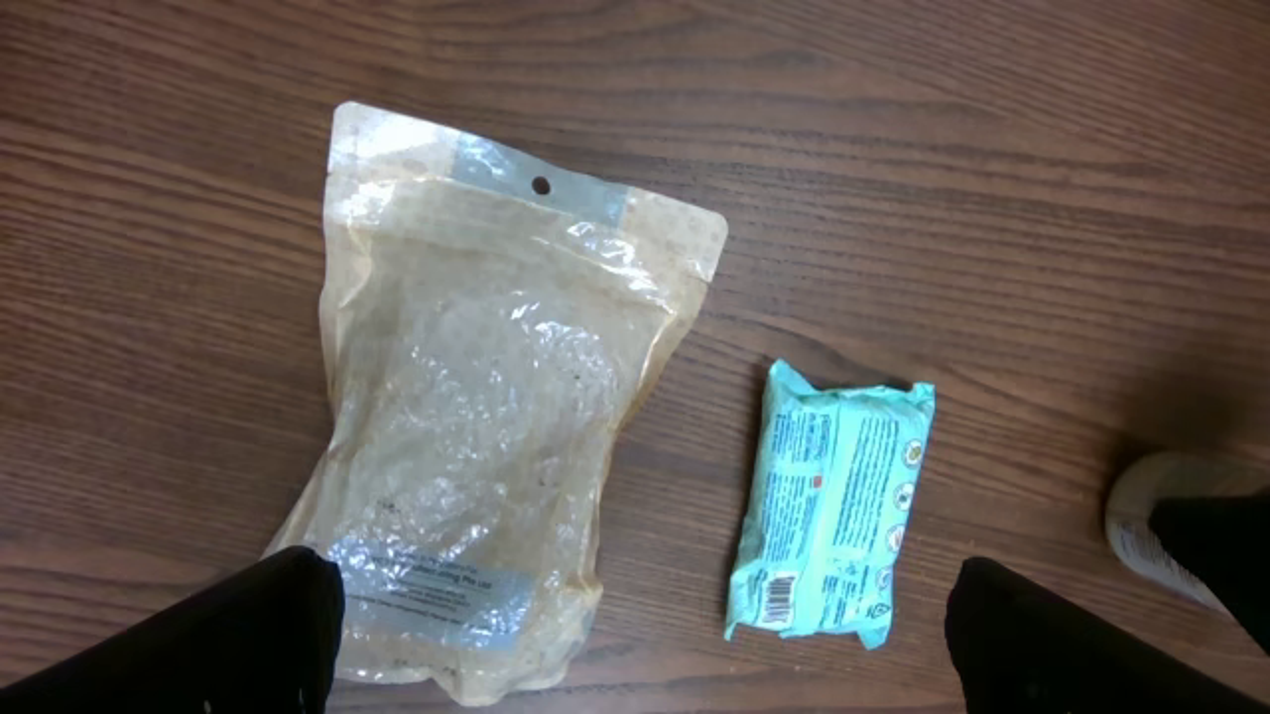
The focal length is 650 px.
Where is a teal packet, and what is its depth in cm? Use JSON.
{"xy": [844, 435], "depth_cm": 27.5}
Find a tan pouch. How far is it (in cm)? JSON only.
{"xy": [522, 270], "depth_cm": 25.0}
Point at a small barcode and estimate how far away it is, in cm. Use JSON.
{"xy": [778, 603], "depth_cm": 28.8}
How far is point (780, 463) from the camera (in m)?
0.274
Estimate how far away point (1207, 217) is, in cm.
32.1
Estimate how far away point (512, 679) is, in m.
0.269
